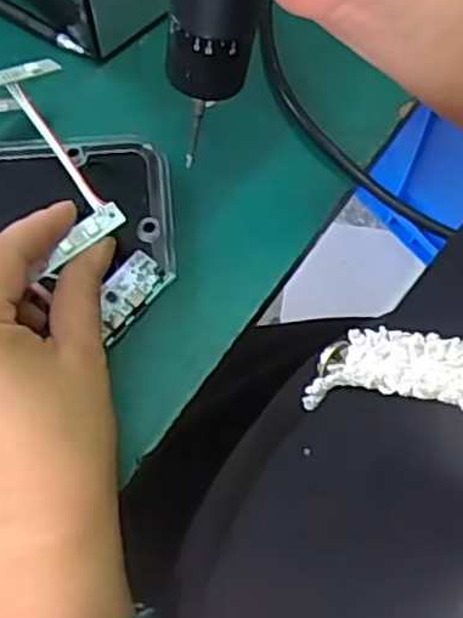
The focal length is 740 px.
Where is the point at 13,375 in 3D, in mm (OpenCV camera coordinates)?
(-76, 23, 266)

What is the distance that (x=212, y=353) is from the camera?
357 mm

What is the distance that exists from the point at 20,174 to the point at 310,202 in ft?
0.491

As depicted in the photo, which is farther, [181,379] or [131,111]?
[131,111]

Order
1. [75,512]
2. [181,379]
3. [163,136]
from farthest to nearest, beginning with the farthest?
[163,136], [181,379], [75,512]

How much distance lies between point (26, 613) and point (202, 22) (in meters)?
0.214

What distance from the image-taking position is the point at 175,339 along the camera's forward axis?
36.0 cm

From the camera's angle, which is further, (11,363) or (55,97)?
(55,97)

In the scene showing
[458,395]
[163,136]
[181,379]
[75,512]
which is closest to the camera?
[458,395]

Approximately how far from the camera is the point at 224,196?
1.273 feet

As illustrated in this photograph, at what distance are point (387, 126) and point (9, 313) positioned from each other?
23.0 centimetres

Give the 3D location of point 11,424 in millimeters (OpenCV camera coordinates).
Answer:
(-76, 40, 263)

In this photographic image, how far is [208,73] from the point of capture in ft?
0.949

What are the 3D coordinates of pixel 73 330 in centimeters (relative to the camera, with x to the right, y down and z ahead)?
(-6.2, 0.8, 29.6)

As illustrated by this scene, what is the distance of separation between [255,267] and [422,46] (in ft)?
0.454

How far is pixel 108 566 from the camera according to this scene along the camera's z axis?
267 mm

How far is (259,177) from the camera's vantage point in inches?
15.50

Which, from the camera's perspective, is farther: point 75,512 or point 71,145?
point 71,145

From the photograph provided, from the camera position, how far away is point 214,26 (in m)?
0.270

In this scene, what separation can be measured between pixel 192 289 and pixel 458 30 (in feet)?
0.561

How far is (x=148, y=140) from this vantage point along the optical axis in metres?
0.388

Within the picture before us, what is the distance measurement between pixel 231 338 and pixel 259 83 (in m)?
0.147

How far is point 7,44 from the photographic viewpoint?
16.62 inches
